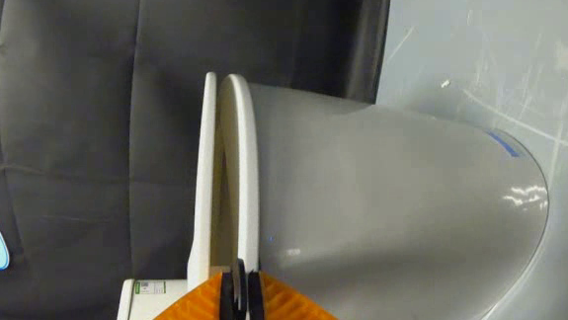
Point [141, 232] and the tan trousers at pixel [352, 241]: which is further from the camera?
Not in frame
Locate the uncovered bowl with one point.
No uncovered bowl in view
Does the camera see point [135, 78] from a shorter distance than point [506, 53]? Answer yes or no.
No
